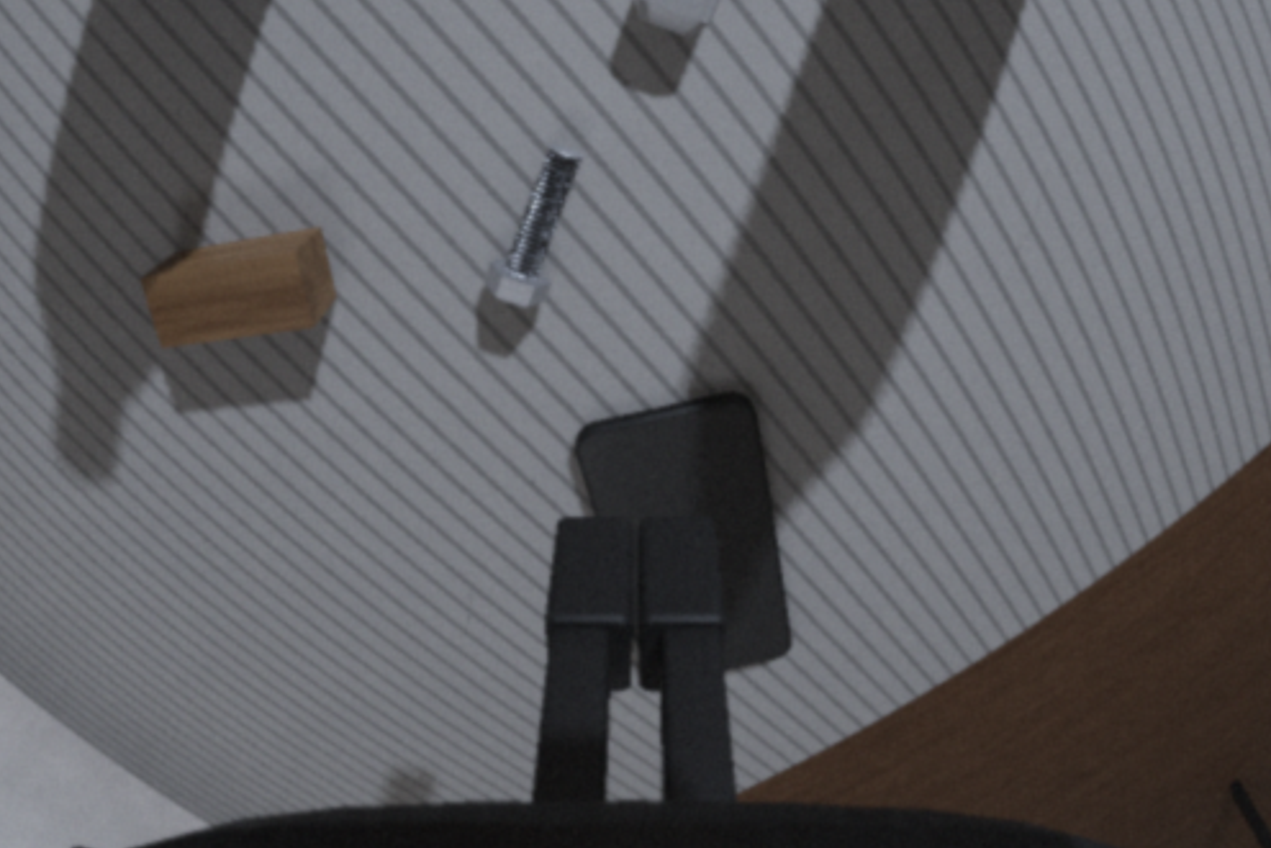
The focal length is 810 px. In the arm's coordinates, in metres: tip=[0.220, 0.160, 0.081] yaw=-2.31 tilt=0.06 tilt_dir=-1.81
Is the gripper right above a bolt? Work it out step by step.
Bolt: pixel (535, 235)
Going straight down, the gripper lands at: (606, 198)
Offset right in the picture ≈ -0.023 m
Offset up in the picture ≈ -0.007 m
Picture right, in the arm's axes = (cos(yaw), sin(yaw)) = (cos(-2.31), sin(-2.31)) = (-0.674, -0.739)
Picture up, in the arm's axes = (-sin(yaw), cos(yaw)) = (0.739, -0.674)
Move = offset right * picture right + offset up * picture up = -0.023 * (-0.674, -0.739) + (-0.007) * (0.739, -0.674) = (0.010, 0.022) m
Target = tip + move = (0.220, 0.160) + (0.010, 0.022) = (0.230, 0.182) m
Distance to move = sqrt(0.010^2 + 0.022^2) = 0.024 m
Lined up (within 0.02 m)? 0.024 >= 0.02, so no
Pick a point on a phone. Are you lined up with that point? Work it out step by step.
Phone: pixel (699, 479)
Going straight down, the gripper lands at: (606, 198)
Offset right in the picture ≈ 0.033 m
Offset up in the picture ≈ -0.106 m
Picture right, in the arm's axes = (cos(yaw), sin(yaw)) = (cos(-2.31), sin(-2.31)) = (-0.674, -0.739)
Picture up, in the arm's axes = (-sin(yaw), cos(yaw)) = (0.739, -0.674)
Move = offset right * picture right + offset up * picture up = 0.033 * (-0.674, -0.739) + (-0.106) * (0.739, -0.674) = (-0.101, 0.047) m
Target = tip + move = (0.220, 0.160) + (-0.101, 0.047) = (0.119, 0.207) m
Distance to move = sqrt((-0.101)^2 + 0.047^2) = 0.111 m
Lined up (within 0.02 m)? 0.111 >= 0.02, so no
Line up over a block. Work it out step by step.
Block: pixel (240, 289)
Going straight down, the gripper lands at: (606, 198)
Offset right in the picture ≈ -0.120 m
Offset up in the picture ≈ -0.016 m
Picture right, in the arm's axes = (cos(yaw), sin(yaw)) = (cos(-2.31), sin(-2.31)) = (-0.674, -0.739)
Picture up, in the arm's axes = (-sin(yaw), cos(yaw)) = (0.739, -0.674)
Move = offset right * picture right + offset up * picture up = -0.120 * (-0.674, -0.739) + (-0.016) * (0.739, -0.674) = (0.069, 0.099) m
Target = tip + move = (0.220, 0.160) + (0.069, 0.099) = (0.289, 0.259) m
Distance to move = sqrt(0.069^2 + 0.099^2) = 0.121 m
Lined up before the move (within 0.02 m)? 0.121 >= 0.02, so no
